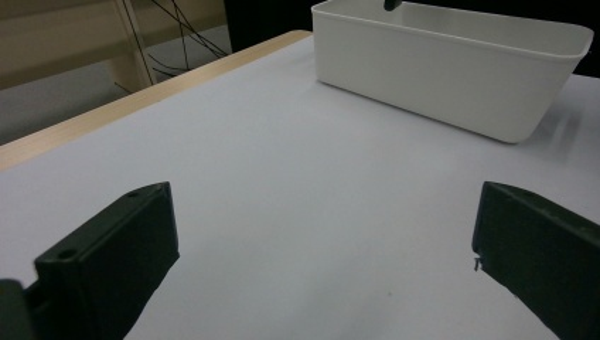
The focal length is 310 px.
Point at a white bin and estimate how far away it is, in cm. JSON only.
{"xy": [469, 67], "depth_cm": 29.4}
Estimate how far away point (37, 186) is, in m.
0.274
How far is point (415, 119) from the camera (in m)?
0.361
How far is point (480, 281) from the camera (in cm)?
20.5
